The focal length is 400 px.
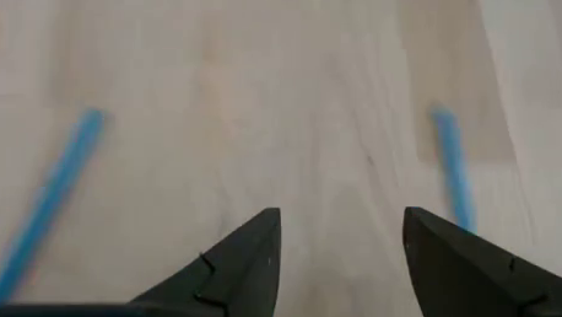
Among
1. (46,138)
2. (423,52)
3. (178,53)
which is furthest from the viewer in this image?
(423,52)

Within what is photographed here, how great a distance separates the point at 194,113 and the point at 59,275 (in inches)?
2.74

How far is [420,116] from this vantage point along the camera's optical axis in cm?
17.3

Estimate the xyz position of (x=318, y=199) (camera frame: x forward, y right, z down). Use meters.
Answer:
(0.151, 0.014, 0.016)

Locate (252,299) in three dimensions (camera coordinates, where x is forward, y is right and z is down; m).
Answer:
(0.074, -0.005, 0.026)

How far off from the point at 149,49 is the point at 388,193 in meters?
0.111

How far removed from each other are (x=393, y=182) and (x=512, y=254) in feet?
0.288

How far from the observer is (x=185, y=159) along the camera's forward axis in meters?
0.146

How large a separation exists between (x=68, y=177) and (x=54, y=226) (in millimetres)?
17

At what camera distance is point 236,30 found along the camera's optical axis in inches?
6.65

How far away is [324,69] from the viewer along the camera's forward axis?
17.1 centimetres

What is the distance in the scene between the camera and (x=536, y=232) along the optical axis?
6.52 inches

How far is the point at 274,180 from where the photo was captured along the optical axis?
0.150 metres

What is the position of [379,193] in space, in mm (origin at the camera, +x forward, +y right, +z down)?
(157, 40, 14)

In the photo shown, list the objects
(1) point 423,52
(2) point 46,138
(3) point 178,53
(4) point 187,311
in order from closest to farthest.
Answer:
(4) point 187,311, (2) point 46,138, (3) point 178,53, (1) point 423,52

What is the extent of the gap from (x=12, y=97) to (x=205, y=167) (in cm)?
7.0

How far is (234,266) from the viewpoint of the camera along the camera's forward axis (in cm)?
7.1

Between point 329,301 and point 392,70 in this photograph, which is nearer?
point 329,301

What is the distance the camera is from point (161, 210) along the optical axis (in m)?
0.139

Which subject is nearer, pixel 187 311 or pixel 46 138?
pixel 187 311

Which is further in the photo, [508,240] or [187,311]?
[508,240]

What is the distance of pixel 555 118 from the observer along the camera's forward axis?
0.620 ft
